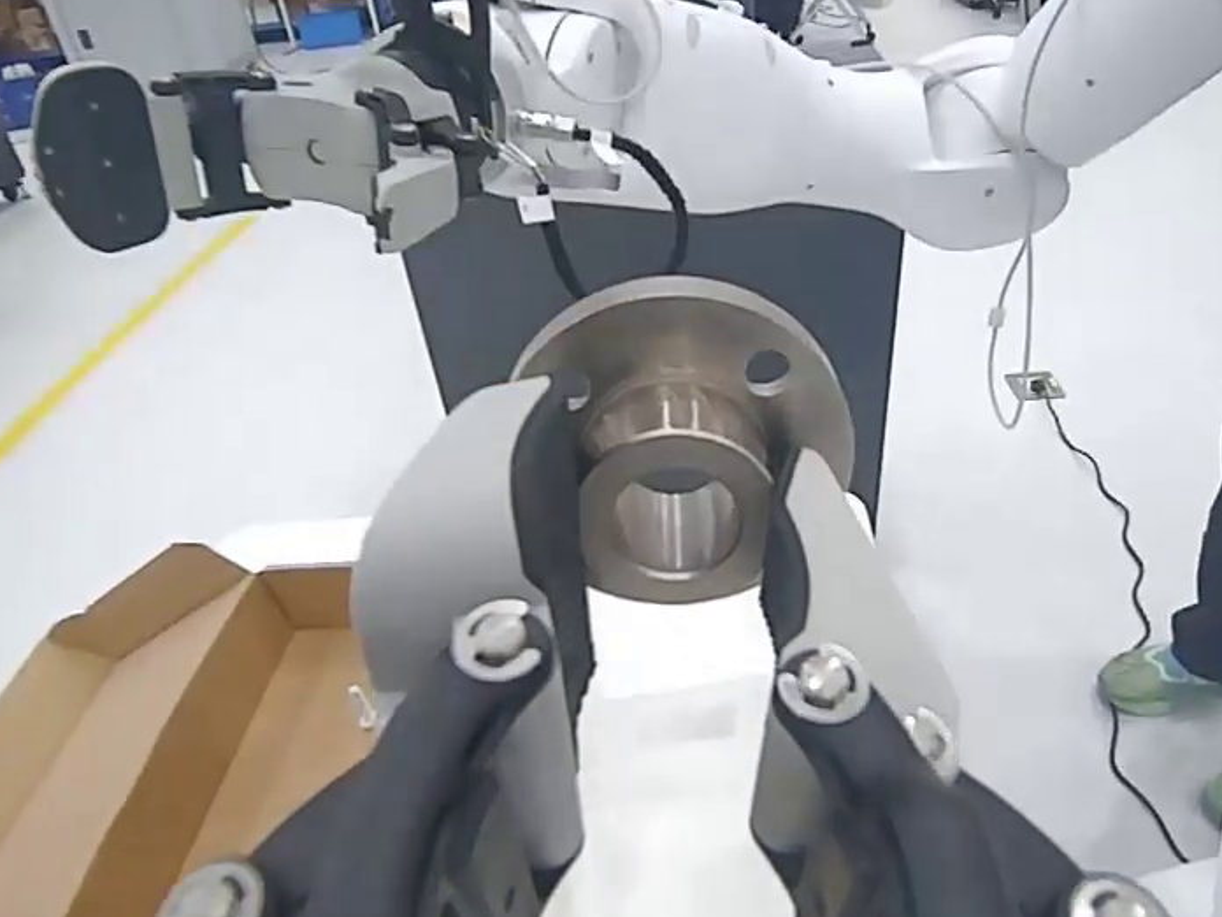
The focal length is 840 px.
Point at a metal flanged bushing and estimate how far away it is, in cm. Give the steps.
Position in the image: (699, 376)
Edge pixels: (641, 280), (750, 584)
Size in the image = √((750 - 641)² + (584 - 280)²) = 323 px
Physical size ≈ 5.4 cm
Distance from the camera = focal length × physical size / size in the image = 840 × 5.4 / 323 = 14.0 cm
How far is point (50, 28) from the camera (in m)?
4.841
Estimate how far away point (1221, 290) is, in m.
2.484
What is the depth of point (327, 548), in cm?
75.2
